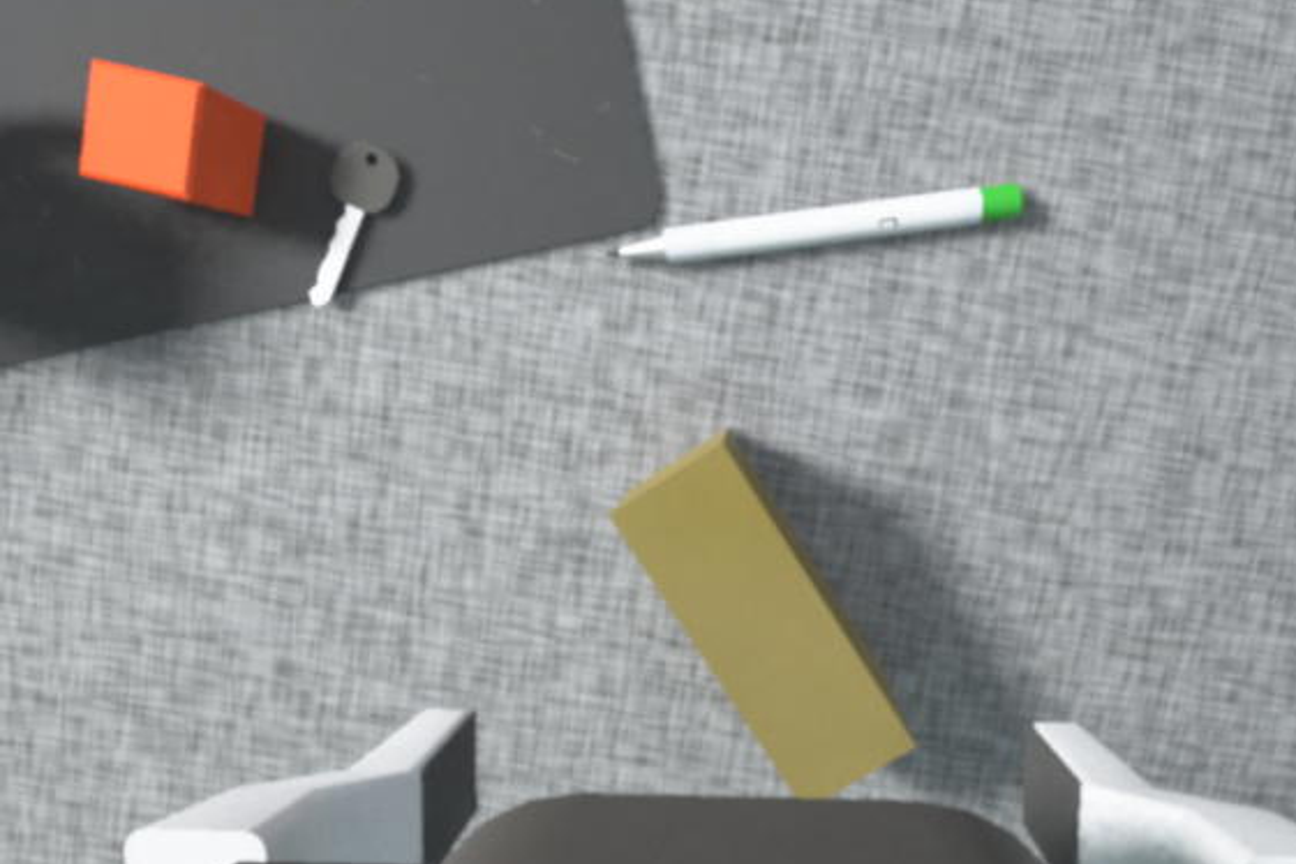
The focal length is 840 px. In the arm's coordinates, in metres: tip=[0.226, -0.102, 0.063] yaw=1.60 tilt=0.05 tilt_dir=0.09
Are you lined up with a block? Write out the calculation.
Block: at (763, 617)
Spot straight below the gripper: (750, 614)
Offset right in the image ≈ 0.003 m
Offset up in the image ≈ -0.001 m
Image right, in the arm's axes = (cos(yaw), sin(yaw)) = (cos(1.60), sin(1.60)) = (-0.029, 1.000)
Image up, in the arm's axes = (-sin(yaw), cos(yaw)) = (-1.000, -0.029)
Move = offset right × image right + offset up × image up = 0.003 × (-0.029, 1.000) + (-0.001) × (-1.000, -0.029) = (0.001, 0.003) m
New position = tip + move = (0.226, -0.102) + (0.001, 0.003) = (0.227, -0.099) m
Distance to move = √(0.001² + 0.003²) = 0.003 m
Lined up (within 0.02 m)? 0.003 < 0.02, so yes
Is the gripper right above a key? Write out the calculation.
Key: at (361, 202)
Spot straight below the gripper: (750, 614)
Offset right in the image ≈ -0.127 m
Offset up in the image ≈ 0.120 m
Image right, in the arm's axes = (cos(yaw), sin(yaw)) = (cos(1.60), sin(1.60)) = (-0.029, 1.000)
Image up, in the arm's axes = (-sin(yaw), cos(yaw)) = (-1.000, -0.029)
Move = offset right × image right + offset up × image up = -0.127 × (-0.029, 1.000) + 0.120 × (-1.000, -0.029) = (-0.116, -0.130) m
New position = tip + move = (0.226, -0.102) + (-0.116, -0.130) = (0.110, -0.232) m
Distance to move = √((-0.116)² + (-0.130)²) = 0.174 m
Lined up (within 0.02 m)? 0.174 ≥ 0.02, so no
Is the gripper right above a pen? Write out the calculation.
Pen: at (830, 225)
Spot straight below the gripper: (750, 614)
Offset right in the image ≈ 0.023 m
Offset up in the image ≈ 0.113 m
Image right, in the arm's axes = (cos(yaw), sin(yaw)) = (cos(1.60), sin(1.60)) = (-0.029, 1.000)
Image up, in the arm's axes = (-sin(yaw), cos(yaw)) = (-1.000, -0.029)
Move = offset right × image right + offset up × image up = 0.023 × (-0.029, 1.000) + 0.113 × (-1.000, -0.029) = (-0.114, 0.020) m
New position = tip + move = (0.226, -0.102) + (-0.114, 0.020) = (0.112, -0.082) m
Distance to move = √((-0.114)² + 0.020²) = 0.116 m
Lined up (within 0.02 m)? 0.116 ≥ 0.02, so no
